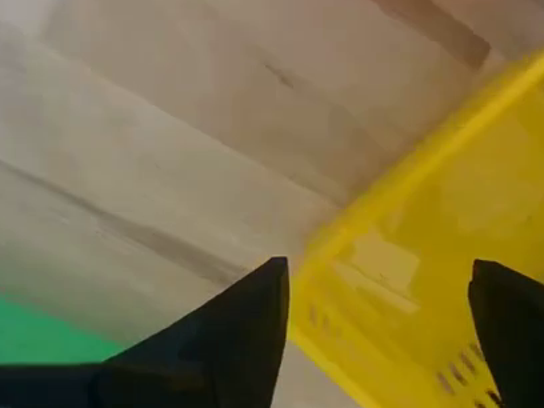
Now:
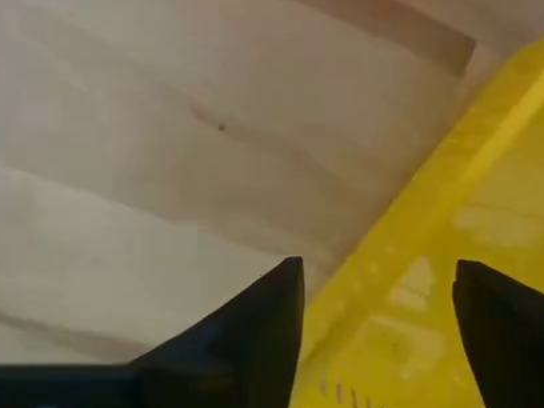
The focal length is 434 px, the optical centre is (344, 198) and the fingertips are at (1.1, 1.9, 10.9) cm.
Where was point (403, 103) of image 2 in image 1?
[427, 85]
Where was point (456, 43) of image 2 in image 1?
[477, 46]
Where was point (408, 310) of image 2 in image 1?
[387, 253]
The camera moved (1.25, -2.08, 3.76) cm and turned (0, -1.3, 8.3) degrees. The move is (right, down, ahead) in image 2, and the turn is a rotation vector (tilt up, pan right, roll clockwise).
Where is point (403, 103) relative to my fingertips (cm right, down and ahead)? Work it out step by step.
In image 1: (427, 85)
Lens distortion: small
Corrected for the turn = (427, 85) rotated by (0, 1.3, -8.3) degrees = (420, 73)
Parallax in y = 73 − 103 = -30 px
Pixels from centre = 73 − 198 = -125 px
Depth = (focal length × move down − pixels from centre × move ahead) / parallax = (434 × (-2.08) − (-125) × 3.76) / (-30) = (-902.72 − (-470)) / (-30) = -432.72 / (-30) = 14.4 cm
Right of the camera = (x − centre x) × depth / focal length = (403 − 344) × 14.4 / 434 = 2.0 cm
Down from the camera = (y − centre y) × depth / focal length = (103 − 198) × 14.4 / 434 = -3.2 cm
From the fingertips = (right, down, depth) − fingertips = (2.0, -3.2, 14.4) − (1.1, 1.9, 10.9) = (0.9, -5.1, 3.5) cm
Between the fingers? no
